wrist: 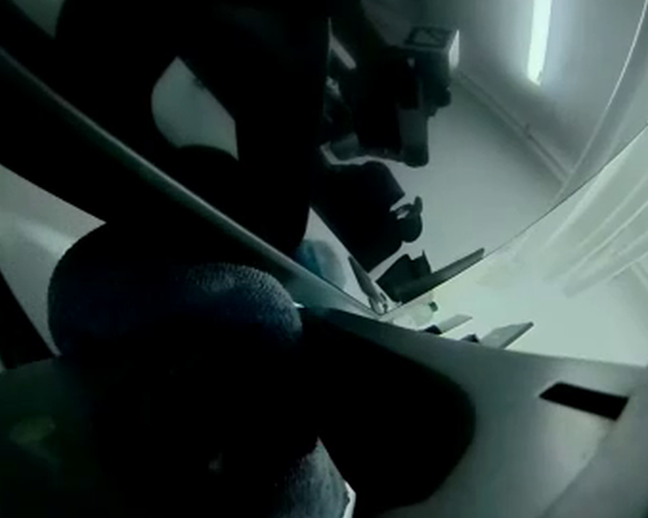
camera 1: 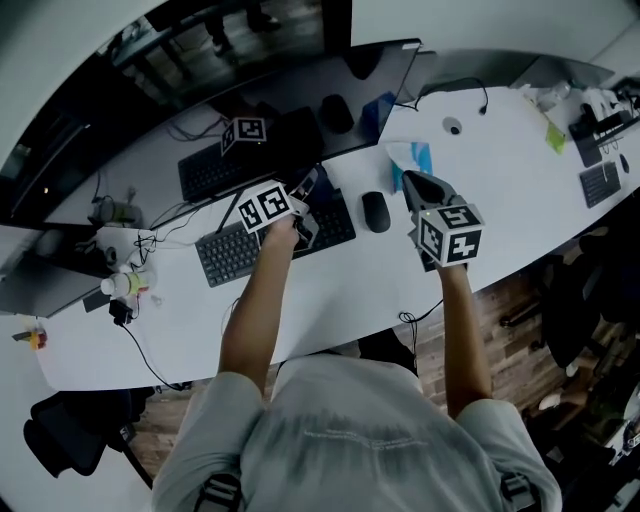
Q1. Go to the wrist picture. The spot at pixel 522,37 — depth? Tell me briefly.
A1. Roughly 0.598 m.

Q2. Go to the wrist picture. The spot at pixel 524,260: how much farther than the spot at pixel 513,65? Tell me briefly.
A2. My estimate is 1.856 m.

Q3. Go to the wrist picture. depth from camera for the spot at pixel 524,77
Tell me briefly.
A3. Its depth is about 0.757 m.

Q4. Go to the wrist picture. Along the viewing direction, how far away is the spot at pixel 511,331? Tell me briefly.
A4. 0.948 m or so.

